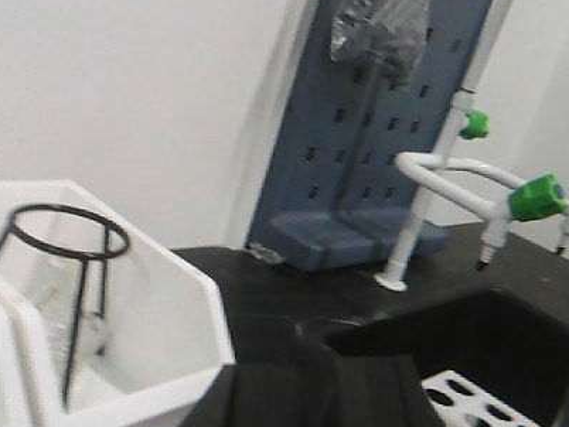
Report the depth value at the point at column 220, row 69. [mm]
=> 781 mm
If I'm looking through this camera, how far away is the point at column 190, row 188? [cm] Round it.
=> 83 cm
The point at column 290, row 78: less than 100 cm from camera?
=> yes
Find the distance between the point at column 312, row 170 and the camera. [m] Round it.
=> 0.94 m
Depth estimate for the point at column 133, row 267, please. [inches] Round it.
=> 22 in
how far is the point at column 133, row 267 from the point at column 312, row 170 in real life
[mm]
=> 426 mm
